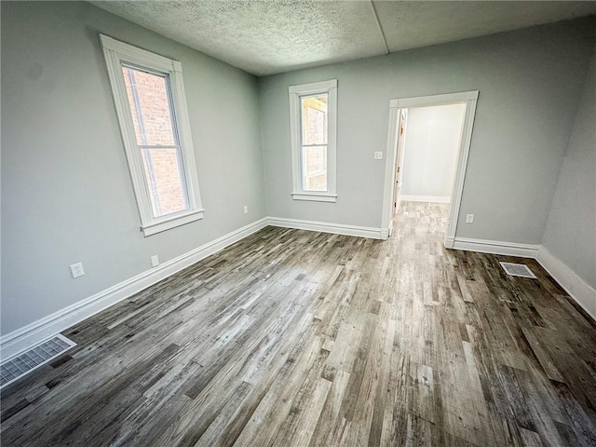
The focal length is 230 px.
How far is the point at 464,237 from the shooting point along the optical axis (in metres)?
3.33

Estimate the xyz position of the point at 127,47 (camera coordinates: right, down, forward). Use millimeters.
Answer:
(-1609, -1662, 2211)

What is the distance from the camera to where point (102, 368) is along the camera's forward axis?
1.65 m

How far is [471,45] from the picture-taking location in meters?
2.76

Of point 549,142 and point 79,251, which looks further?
point 549,142

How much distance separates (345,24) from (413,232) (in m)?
3.15

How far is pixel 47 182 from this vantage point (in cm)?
184

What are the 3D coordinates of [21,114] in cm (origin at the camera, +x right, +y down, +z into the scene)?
(-198, -79, 168)

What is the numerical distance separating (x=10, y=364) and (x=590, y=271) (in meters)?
4.76

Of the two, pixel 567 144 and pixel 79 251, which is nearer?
pixel 79 251

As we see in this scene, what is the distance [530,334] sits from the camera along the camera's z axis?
1.84 metres

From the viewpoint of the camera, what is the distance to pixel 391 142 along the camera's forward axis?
3398 millimetres

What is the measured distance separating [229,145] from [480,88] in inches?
132

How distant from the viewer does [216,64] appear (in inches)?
126

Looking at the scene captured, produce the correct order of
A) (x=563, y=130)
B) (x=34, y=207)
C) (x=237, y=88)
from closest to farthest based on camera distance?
(x=34, y=207) < (x=563, y=130) < (x=237, y=88)

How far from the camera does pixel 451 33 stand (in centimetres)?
260

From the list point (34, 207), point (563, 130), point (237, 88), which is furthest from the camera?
point (237, 88)

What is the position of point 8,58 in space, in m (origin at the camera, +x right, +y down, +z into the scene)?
(-1.97, -1.13, 1.60)

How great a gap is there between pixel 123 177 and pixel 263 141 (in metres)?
2.49

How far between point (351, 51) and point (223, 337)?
359cm

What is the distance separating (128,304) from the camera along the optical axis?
7.67ft

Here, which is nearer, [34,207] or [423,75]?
[34,207]

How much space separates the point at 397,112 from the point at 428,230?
2111 millimetres
